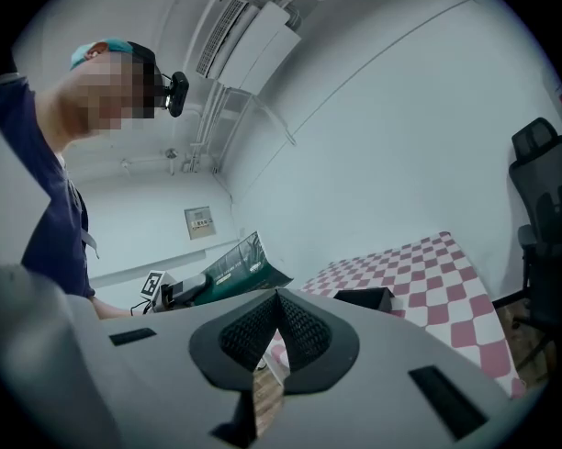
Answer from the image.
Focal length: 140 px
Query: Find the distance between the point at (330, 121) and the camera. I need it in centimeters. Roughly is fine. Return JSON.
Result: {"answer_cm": 102}
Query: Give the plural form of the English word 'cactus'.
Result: Cacti or cactuses
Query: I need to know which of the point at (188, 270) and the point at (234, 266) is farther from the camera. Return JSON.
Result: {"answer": "point at (188, 270)"}
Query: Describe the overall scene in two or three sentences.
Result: A fisheye view from a gripper shows a white-walled room with a table covered in a checkered cloth and an office chair to the right. On the left, a person in a dark blue top wears a head-mounted device, near a dark green object. Pipes and a long vented unit run along the ceiling area above.
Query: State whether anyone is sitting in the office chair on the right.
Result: The office chair is empty.
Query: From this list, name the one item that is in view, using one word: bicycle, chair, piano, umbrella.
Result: Chair
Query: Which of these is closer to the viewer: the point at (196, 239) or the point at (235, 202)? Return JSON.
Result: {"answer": "point at (196, 239)"}
